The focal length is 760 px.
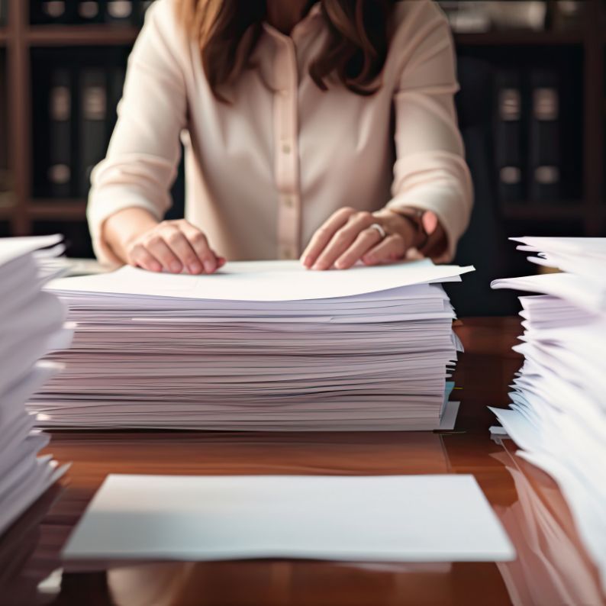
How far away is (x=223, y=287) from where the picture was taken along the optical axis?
20.4 inches

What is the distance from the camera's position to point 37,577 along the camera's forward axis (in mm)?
275

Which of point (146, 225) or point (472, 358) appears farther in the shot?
point (146, 225)

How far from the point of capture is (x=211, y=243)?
1604 mm

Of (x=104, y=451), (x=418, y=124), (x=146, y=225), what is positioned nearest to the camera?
(x=104, y=451)

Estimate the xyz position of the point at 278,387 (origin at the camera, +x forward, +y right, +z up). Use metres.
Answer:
(0.46, -0.01, -0.05)

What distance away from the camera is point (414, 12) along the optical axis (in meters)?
1.50

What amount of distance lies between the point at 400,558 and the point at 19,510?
0.16 meters

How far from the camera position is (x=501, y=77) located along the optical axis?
2.55m

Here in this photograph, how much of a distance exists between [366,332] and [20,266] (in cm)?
20

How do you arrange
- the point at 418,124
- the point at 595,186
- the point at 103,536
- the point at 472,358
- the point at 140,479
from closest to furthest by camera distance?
the point at 103,536, the point at 140,479, the point at 472,358, the point at 418,124, the point at 595,186

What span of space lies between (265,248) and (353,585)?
1.32 metres

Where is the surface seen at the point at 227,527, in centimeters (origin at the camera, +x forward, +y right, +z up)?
(30, -3, -9)

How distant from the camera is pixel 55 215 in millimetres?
2672

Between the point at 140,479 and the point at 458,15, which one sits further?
the point at 458,15

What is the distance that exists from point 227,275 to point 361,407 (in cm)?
22

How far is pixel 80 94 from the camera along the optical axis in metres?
2.58

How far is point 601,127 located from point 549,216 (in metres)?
0.34

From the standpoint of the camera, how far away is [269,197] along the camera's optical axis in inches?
60.2

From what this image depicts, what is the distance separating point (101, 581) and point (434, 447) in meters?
0.21

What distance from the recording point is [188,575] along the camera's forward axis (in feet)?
0.90

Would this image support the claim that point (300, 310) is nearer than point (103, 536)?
No

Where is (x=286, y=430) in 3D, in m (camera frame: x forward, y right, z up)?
(0.46, -0.01, -0.08)
